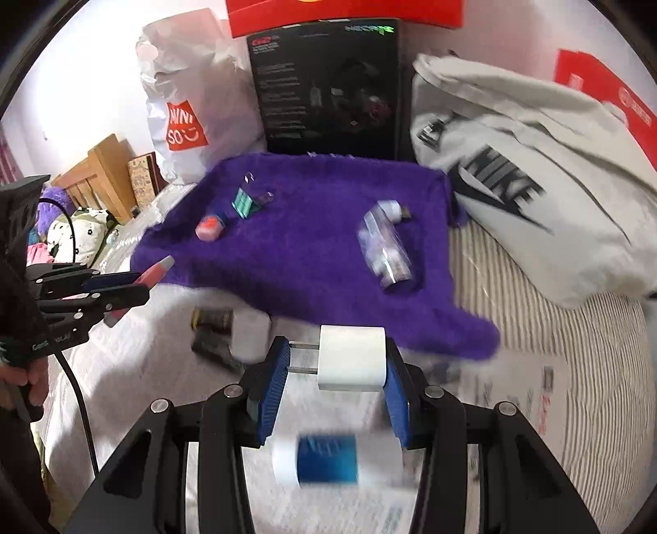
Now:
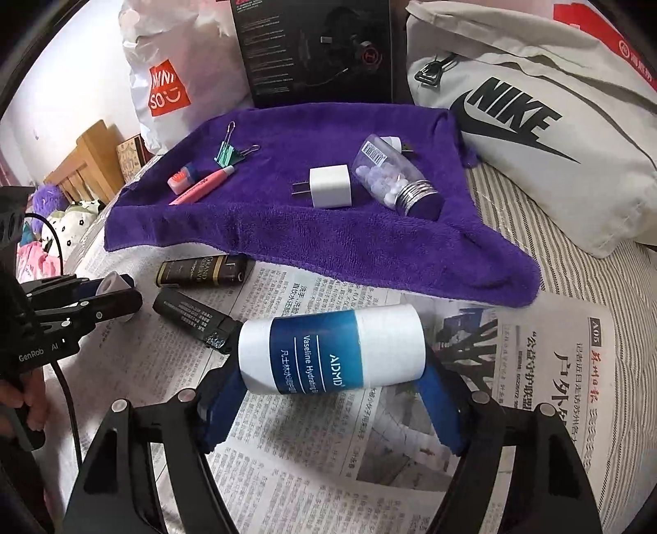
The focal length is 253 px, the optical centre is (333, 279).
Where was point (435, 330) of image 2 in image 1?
hidden
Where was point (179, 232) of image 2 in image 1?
[207, 278]
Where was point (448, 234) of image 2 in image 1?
[424, 310]
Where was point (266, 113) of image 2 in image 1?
[279, 161]
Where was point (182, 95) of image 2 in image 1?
[200, 135]
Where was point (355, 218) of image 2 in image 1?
[356, 295]
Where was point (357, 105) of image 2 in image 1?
[363, 161]
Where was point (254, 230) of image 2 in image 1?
[277, 293]
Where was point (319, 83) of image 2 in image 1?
[329, 133]
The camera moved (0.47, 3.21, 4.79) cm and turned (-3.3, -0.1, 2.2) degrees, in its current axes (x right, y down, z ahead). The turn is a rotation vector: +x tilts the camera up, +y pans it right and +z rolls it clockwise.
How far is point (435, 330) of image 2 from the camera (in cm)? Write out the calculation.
Same point in image 1: hidden, so can't triangulate
Estimated depth ≈ 12.7 cm
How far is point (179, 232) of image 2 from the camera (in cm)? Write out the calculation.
Same point in image 1: (207, 278)
Lens distortion: too large to triangulate
Estimated depth ≈ 17.6 cm
